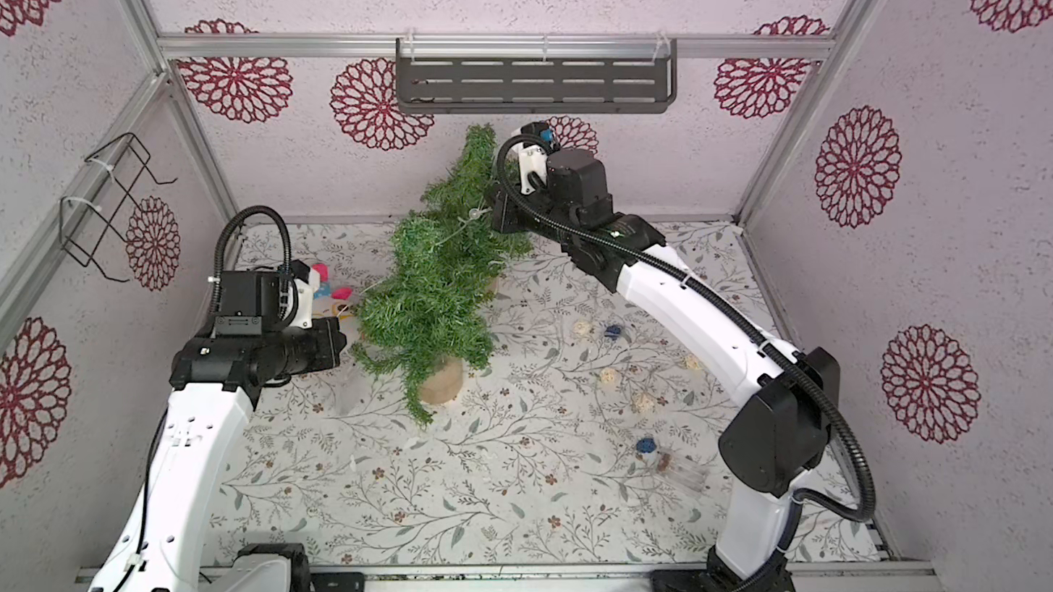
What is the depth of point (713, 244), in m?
1.199
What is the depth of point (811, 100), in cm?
101.9
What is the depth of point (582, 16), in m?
0.930
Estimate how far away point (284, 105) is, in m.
1.052
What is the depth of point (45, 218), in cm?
71.6
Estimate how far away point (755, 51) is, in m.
0.961
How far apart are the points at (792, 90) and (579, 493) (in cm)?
85.4
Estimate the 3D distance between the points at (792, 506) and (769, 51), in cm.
77.9
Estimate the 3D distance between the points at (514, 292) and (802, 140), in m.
0.651
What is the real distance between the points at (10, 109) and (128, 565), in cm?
58.2
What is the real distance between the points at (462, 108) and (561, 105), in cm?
17.5
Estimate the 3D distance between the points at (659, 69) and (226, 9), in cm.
75.2
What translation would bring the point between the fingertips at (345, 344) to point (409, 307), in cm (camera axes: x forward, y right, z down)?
-3.7, 9.7, -5.6
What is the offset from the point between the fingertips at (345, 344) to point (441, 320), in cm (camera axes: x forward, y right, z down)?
-5.6, 14.3, -4.0
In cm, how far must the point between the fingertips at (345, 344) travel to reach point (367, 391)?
21.0
